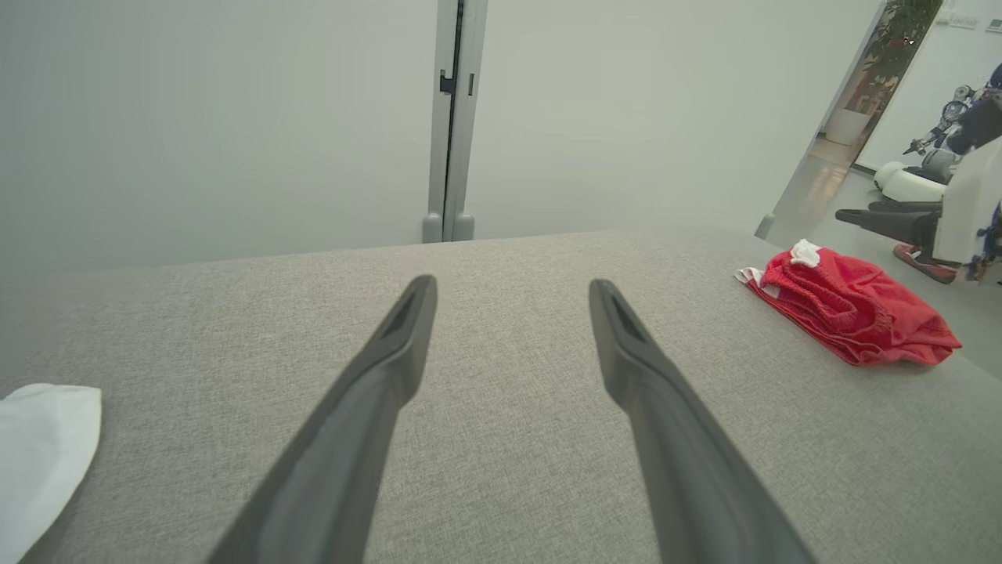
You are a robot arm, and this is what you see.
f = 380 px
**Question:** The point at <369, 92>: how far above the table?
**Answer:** 8.3 cm.

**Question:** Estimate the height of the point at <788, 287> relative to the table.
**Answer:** 2.7 cm.

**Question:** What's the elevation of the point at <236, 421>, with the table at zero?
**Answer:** 0.0 cm.

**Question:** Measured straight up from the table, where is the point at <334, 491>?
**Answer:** 14.2 cm.

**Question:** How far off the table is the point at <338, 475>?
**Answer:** 14.2 cm.

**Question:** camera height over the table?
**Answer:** 20.4 cm.

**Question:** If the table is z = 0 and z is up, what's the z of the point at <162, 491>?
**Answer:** 0.0 cm.

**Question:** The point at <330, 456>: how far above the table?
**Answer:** 14.4 cm.

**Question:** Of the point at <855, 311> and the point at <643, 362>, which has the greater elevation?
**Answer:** The point at <643, 362>.

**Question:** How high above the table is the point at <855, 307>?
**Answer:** 3.6 cm.

